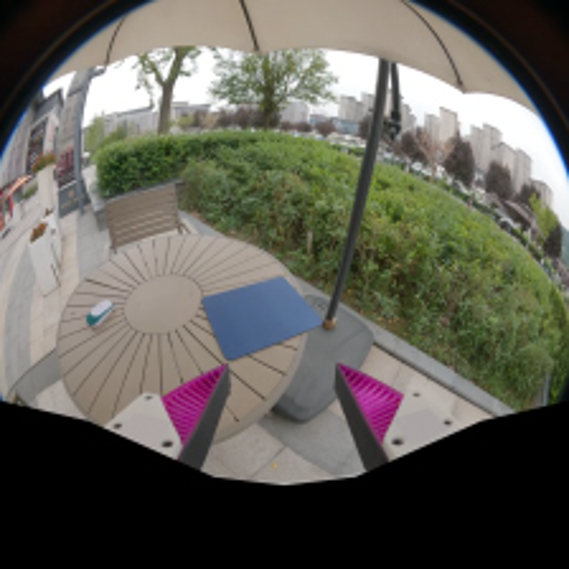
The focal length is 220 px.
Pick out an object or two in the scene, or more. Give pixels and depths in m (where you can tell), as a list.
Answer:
- small grey mouse (100, 316): 0.428 m
- wooden chair (146, 212): 1.063 m
- round slatted wooden table (153, 344): 0.428 m
- umbrella pole (364, 189): 0.755 m
- tiled patio (44, 326)

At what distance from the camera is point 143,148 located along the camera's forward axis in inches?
91.54

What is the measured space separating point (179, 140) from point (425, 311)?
12.965ft

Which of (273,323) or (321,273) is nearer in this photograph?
(273,323)

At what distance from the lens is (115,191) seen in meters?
2.415

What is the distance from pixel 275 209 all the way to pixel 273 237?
278mm

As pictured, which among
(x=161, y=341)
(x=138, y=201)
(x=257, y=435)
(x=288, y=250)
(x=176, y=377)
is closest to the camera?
(x=176, y=377)

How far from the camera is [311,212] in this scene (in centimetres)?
182.4

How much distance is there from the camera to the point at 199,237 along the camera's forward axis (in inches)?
32.04

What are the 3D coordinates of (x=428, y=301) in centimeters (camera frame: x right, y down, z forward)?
(101.6, 12.3, 133.8)

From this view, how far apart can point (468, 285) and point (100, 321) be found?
187.7 cm

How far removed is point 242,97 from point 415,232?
5790mm

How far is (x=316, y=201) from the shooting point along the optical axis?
1819mm

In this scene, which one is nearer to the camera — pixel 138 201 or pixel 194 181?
pixel 138 201

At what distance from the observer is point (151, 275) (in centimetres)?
60.3

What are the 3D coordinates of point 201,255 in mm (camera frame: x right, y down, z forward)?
(-282, -97, 716)

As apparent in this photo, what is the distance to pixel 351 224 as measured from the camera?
2.860 ft

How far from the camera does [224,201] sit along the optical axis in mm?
2430
